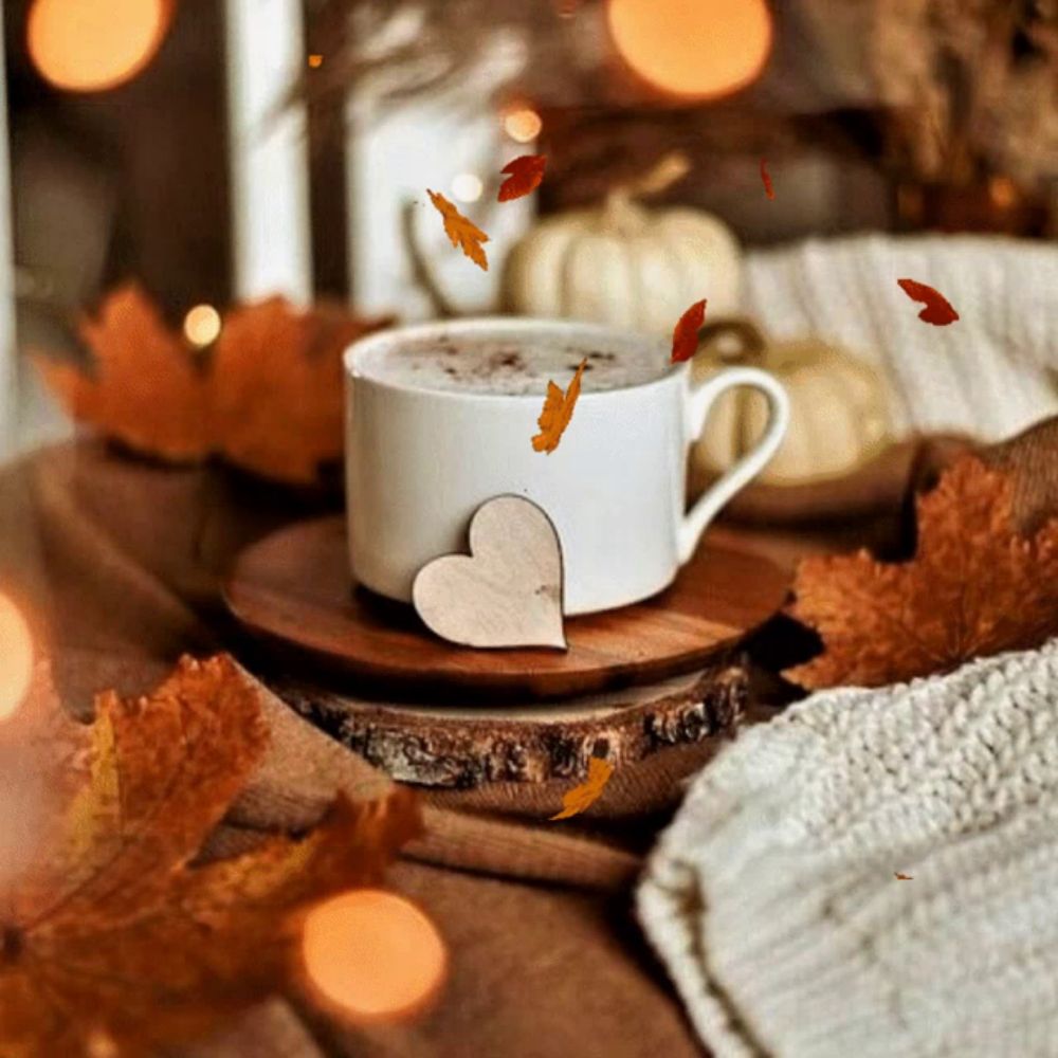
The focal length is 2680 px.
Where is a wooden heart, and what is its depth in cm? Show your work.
Position in the image: (497, 581)
Opposite edges: (447, 638), (550, 520)
Apparent size = √((550 - 447)² + (638 - 520)²) = 157 px
True size ≈ 4.0 cm
Depth = focal length × true size / apparent size = 2680 × 4.0 / 157 = 68.3 cm
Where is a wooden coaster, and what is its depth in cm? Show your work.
Position in the image: (419, 661)
Opposite edges: (229, 606), (762, 623)
Apparent size = √((762 - 229)² + (623 - 606)²) = 533 px
True size ≈ 14.0 cm
Depth = focal length × true size / apparent size = 2680 × 14.0 / 533 = 70.4 cm
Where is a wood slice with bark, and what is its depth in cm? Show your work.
Position in the image: (523, 727)
Opposite edges: (277, 693), (739, 714)
Apparent size = √((739 - 277)² + (714 - 693)²) = 462 px
True size ≈ 11.6 cm
Depth = focal length × true size / apparent size = 2680 × 11.6 / 462 = 67.3 cm
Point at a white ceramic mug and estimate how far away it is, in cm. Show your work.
Position in the image: (497, 457)
Opposite edges: (348, 460), (761, 467)
Apparent size = √((761 - 348)² + (467 - 460)²) = 413 px
True size ≈ 10.8 cm
Depth = focal length × true size / apparent size = 2680 × 10.8 / 413 = 70.1 cm
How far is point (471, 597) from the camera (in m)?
0.688
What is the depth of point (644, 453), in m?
0.704
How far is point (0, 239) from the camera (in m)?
1.088
